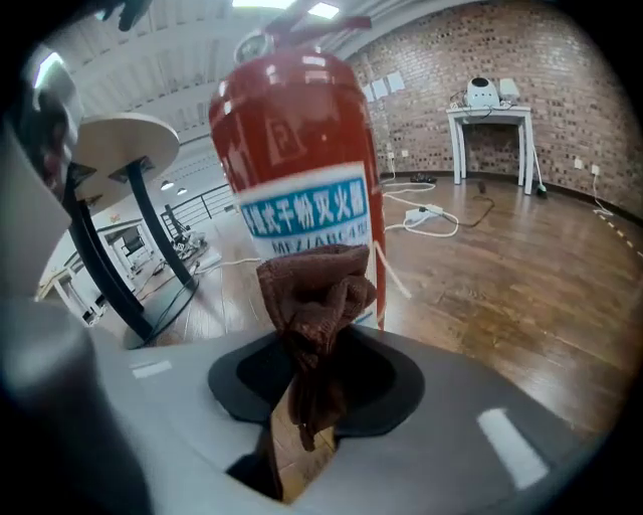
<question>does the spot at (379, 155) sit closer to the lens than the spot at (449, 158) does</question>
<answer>No</answer>
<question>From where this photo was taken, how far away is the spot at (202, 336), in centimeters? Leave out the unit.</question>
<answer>36.5</answer>
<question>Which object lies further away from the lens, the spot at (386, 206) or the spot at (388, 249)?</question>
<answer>spot at (386, 206)</answer>
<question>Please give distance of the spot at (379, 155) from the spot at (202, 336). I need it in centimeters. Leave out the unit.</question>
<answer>268.2</answer>
